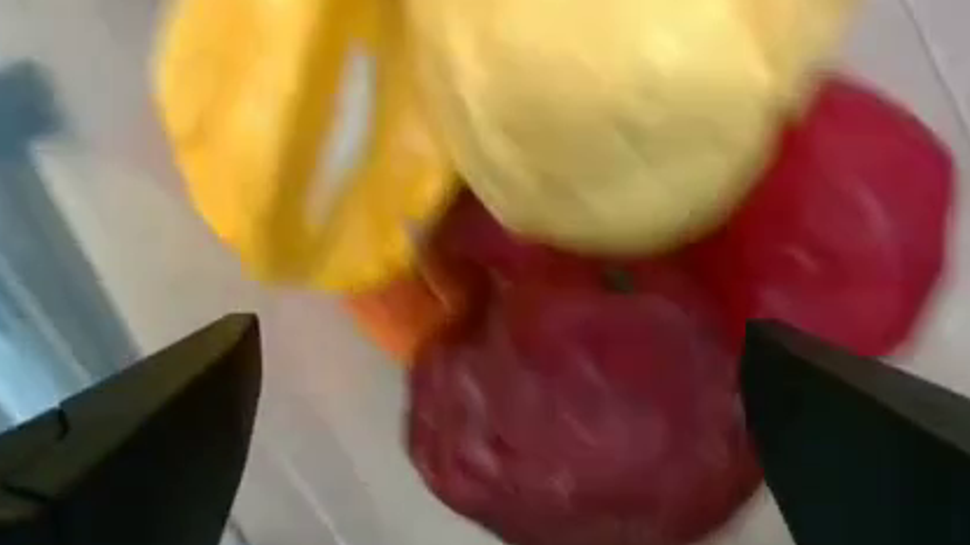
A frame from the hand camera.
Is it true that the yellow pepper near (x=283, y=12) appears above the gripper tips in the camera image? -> yes
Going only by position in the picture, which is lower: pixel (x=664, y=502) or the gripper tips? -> pixel (x=664, y=502)
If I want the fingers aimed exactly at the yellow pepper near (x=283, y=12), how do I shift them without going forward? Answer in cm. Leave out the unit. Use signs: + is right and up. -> -3.8, +4.1
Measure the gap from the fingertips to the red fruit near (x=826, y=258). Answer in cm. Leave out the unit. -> 6.7
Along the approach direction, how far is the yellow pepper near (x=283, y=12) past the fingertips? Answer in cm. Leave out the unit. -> 5.1
